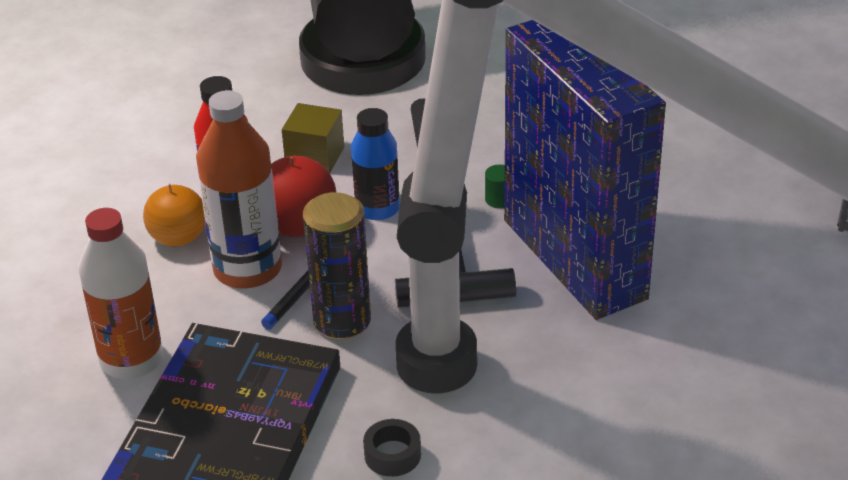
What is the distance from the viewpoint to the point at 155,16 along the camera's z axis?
1867 millimetres

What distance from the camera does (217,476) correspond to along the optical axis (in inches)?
50.64

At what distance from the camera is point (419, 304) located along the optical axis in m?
1.335

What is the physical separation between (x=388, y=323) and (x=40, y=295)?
332 mm

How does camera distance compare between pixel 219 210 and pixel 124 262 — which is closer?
pixel 124 262

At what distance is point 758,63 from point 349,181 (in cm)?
48.9

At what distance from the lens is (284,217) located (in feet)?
4.941

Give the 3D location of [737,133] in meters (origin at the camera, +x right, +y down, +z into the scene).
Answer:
(0.219, -0.075, 1.109)

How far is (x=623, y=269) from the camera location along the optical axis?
142.3 cm

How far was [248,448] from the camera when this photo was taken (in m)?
1.309

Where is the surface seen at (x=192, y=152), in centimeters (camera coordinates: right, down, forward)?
(-24.2, -9.2, 166.0)

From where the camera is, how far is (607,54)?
3.659ft

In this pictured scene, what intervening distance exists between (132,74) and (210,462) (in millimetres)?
621

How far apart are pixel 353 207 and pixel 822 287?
0.450m

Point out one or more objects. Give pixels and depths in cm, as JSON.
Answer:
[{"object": "bottle", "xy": [238, 197], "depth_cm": 142.4}, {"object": "box", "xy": [581, 167], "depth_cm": 137.2}]

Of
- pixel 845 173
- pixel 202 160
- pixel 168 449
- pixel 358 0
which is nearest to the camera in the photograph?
pixel 845 173

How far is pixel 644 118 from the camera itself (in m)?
1.322

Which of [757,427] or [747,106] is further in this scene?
[757,427]
